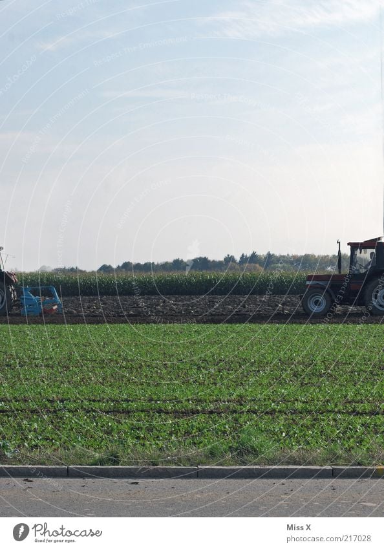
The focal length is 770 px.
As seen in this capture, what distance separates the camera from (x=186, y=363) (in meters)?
19.8

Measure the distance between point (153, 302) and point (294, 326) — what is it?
1707 cm

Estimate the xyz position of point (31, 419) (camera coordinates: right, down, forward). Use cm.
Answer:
(-277, 250, 1321)

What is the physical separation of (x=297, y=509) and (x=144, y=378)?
9552mm

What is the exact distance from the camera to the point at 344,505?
8.41 m

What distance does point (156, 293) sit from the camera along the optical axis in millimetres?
55188

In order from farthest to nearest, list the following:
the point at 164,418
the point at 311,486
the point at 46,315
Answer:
the point at 46,315
the point at 164,418
the point at 311,486

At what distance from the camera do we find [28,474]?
10008 millimetres

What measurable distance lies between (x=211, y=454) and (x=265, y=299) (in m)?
35.6

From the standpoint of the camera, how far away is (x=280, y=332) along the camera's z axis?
2830cm

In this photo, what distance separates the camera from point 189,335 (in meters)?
27.6

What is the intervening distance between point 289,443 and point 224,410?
277cm

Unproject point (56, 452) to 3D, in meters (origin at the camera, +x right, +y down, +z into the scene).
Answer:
(-1.88, 2.48, 10.67)

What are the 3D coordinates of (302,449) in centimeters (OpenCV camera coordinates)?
(155, 245, 1073)

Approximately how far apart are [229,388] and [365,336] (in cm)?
1159

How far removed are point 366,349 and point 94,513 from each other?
51.3 ft

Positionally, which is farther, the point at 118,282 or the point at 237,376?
the point at 118,282

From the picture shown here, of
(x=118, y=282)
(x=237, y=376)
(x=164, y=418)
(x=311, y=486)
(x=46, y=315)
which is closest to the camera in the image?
(x=311, y=486)

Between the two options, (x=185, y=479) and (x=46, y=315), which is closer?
(x=185, y=479)

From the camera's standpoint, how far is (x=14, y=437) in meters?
11.9

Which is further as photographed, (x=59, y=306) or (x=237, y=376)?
(x=59, y=306)

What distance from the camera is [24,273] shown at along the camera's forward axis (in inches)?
2298

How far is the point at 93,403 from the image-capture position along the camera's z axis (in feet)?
47.7
